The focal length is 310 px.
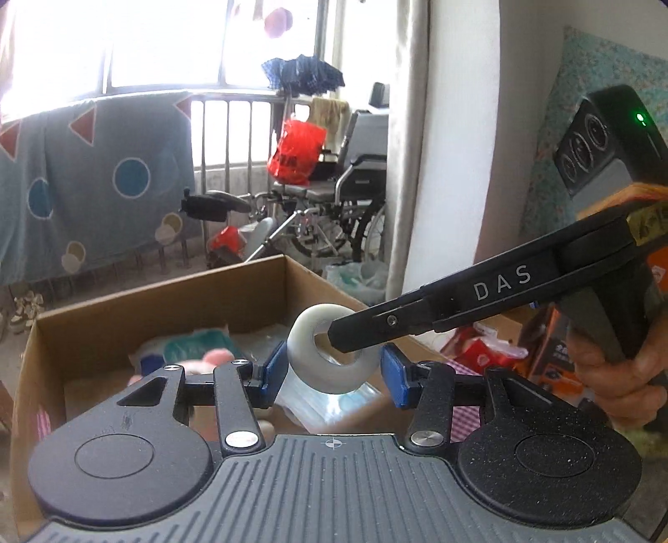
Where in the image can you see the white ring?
(330, 354)

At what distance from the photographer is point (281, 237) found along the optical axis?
3.733 feet

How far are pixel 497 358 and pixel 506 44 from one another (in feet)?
3.242

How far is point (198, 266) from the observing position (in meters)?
1.691

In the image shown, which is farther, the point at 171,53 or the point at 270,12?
the point at 171,53

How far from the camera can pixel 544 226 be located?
3.709ft

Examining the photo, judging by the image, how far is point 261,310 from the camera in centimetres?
43.8

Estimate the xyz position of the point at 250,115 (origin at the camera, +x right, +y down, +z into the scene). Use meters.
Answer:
(-0.485, -0.904, 1.587)

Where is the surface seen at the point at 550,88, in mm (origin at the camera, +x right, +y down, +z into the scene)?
(921, -797, 930)

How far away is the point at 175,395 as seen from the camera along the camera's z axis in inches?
3.00

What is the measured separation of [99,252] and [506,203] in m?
1.854

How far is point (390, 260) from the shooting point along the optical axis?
1211 millimetres

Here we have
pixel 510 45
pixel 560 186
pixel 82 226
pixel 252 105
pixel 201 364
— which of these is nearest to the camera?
pixel 201 364

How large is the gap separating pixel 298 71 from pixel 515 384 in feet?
4.938

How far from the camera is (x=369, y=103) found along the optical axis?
5.131 feet

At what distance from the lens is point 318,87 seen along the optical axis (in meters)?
1.335

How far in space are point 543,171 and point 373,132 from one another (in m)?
0.857
